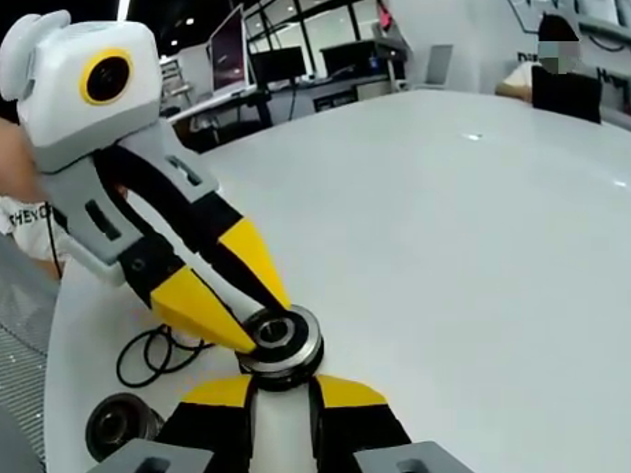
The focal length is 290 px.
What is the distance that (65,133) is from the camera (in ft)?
0.266

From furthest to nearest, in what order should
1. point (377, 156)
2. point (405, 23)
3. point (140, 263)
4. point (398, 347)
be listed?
1. point (405, 23)
2. point (377, 156)
3. point (398, 347)
4. point (140, 263)

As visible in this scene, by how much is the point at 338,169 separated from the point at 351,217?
0.115 metres

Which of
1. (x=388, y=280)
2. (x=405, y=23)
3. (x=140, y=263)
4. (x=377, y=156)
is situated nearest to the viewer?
(x=140, y=263)

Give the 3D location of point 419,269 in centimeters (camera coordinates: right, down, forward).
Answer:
(6.5, 2.1, 17.3)

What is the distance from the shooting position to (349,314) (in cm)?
15.5

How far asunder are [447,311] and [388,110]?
0.568m

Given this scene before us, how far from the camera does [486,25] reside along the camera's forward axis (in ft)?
4.014

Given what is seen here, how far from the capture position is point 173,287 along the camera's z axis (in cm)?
10.7

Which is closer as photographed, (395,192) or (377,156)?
(395,192)

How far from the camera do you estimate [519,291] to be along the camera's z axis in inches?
5.42

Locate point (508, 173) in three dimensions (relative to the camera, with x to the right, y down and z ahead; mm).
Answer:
(208, -65, 256)

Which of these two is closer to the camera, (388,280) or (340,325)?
(340,325)

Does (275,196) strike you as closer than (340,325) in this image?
No

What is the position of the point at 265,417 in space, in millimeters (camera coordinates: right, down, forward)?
(-20, 81, 110)

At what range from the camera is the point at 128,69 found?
9.5 cm

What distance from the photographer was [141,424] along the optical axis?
0.092 metres

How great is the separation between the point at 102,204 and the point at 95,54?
0.069m

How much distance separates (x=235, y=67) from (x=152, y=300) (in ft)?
2.287

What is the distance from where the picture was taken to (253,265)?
13.2 centimetres

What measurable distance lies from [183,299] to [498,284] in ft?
0.550

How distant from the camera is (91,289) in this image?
0.214m

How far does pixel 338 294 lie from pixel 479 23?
2031 millimetres
